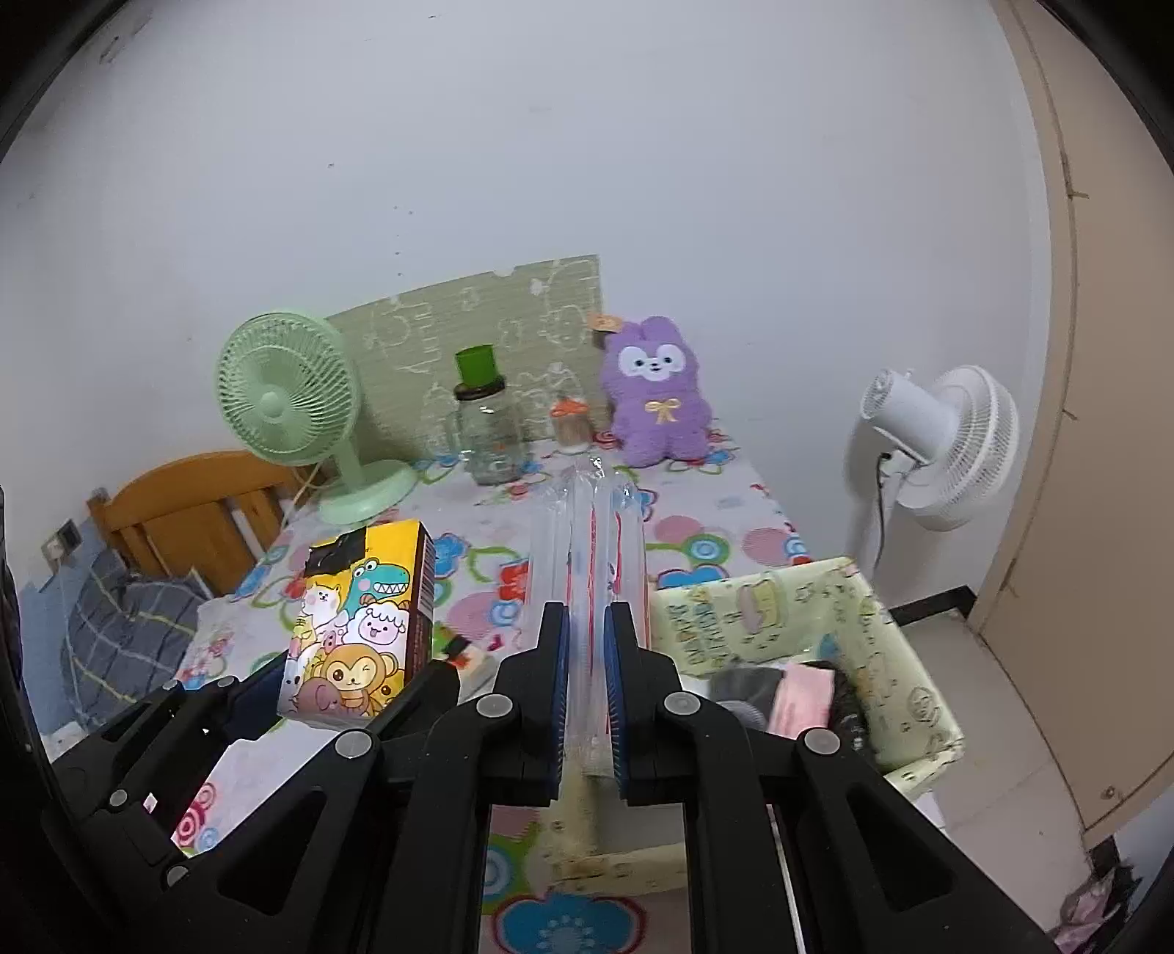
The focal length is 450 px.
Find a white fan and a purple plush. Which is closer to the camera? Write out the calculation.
White fan: at (955, 432), depth: about 52.5 cm
Purple plush: at (662, 419), depth: about 58.6 cm
Depths: 52.5 < 58.6
Closer to the camera: white fan
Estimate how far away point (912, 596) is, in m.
1.04
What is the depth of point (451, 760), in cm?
6.4
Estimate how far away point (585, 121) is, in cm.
48.9
